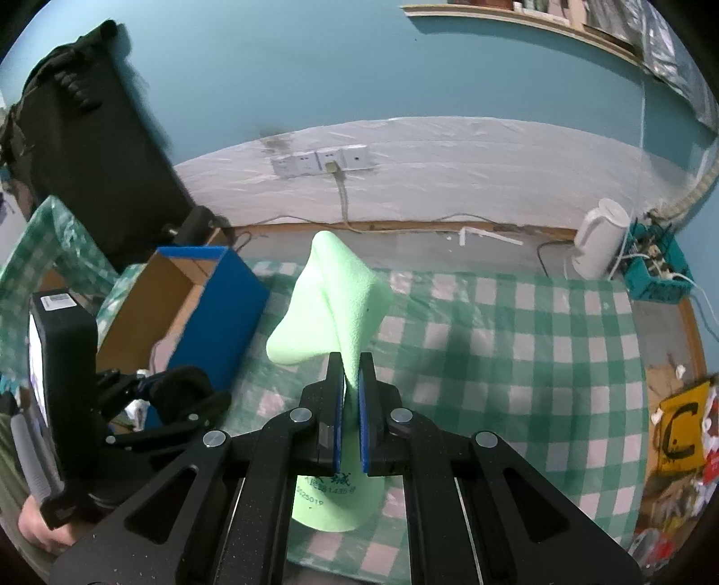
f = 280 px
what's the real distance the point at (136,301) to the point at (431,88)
810 mm
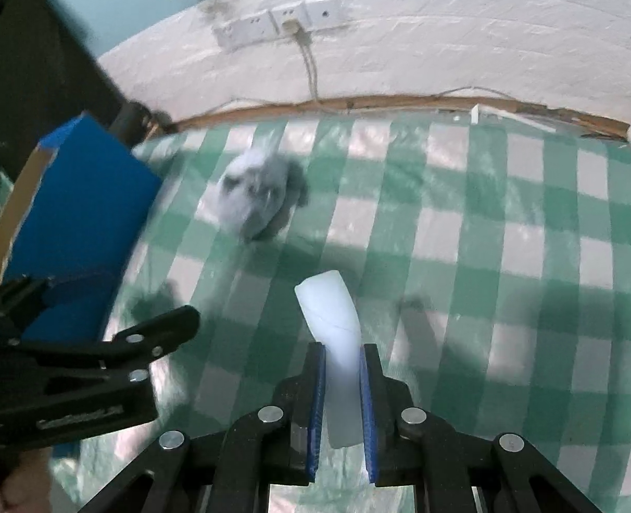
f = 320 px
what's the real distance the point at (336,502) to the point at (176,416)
125 mm
